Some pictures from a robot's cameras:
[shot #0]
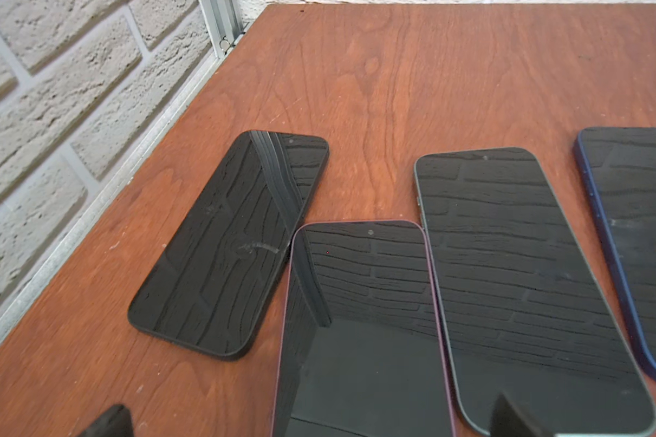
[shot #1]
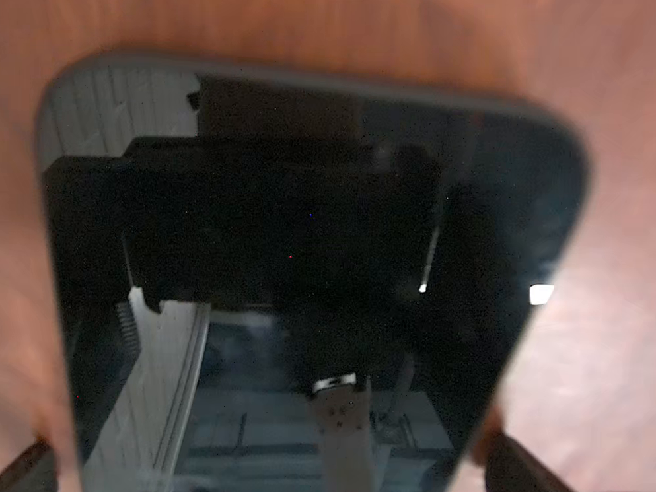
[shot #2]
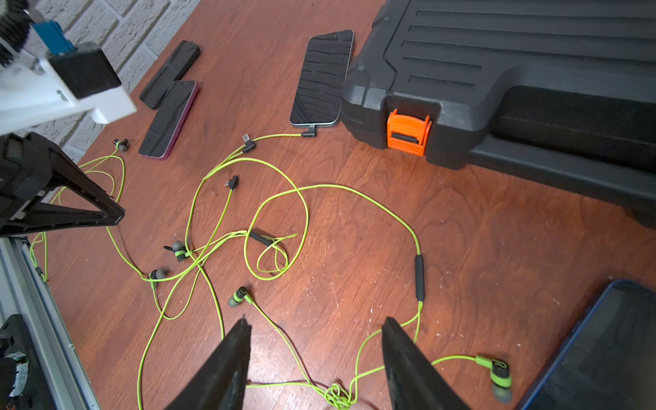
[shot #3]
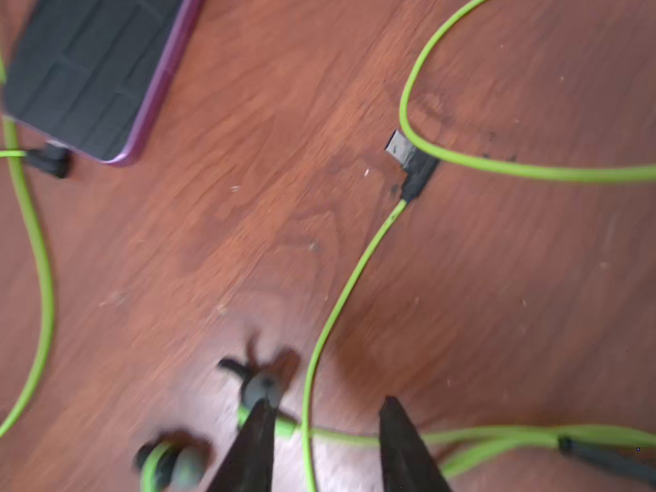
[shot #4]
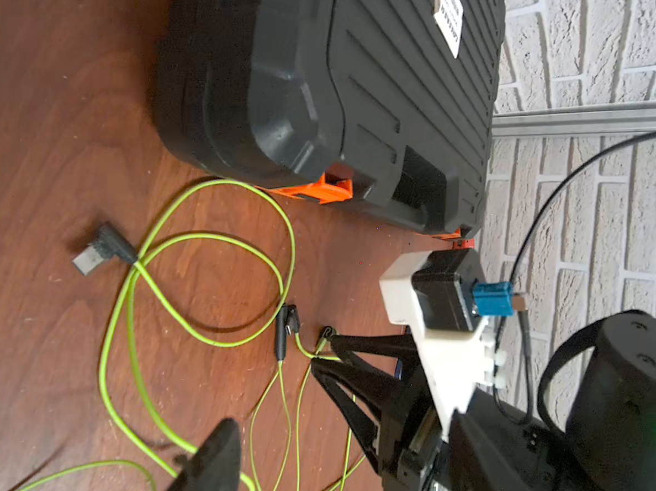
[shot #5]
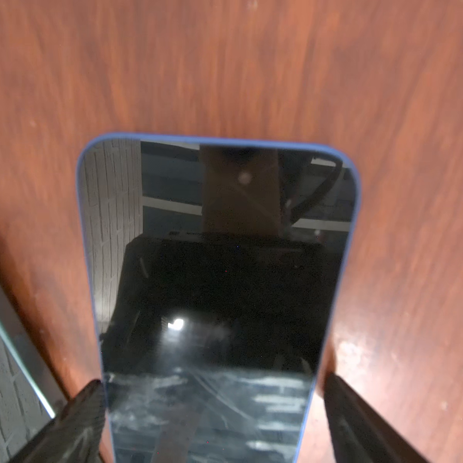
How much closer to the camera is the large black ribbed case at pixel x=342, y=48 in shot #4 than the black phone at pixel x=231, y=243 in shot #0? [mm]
47 millimeters
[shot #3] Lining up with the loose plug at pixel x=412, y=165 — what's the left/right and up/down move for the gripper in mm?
28 millimeters to the right, then 48 millimeters up
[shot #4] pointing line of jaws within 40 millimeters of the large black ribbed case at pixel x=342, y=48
no
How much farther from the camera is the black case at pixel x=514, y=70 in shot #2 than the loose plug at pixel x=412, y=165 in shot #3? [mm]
38 millimeters
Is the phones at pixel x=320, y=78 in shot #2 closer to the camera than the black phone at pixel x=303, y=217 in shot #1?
no
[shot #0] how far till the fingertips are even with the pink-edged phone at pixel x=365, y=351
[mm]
approx. 57 millimeters
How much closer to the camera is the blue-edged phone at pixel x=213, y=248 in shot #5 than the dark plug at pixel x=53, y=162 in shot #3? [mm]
67 millimeters
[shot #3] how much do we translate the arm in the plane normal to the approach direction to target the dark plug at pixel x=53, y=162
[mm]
112 millimeters to the left, then 43 millimeters up
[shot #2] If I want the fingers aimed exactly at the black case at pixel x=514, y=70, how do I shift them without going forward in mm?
137 millimeters to the right, then 92 millimeters up
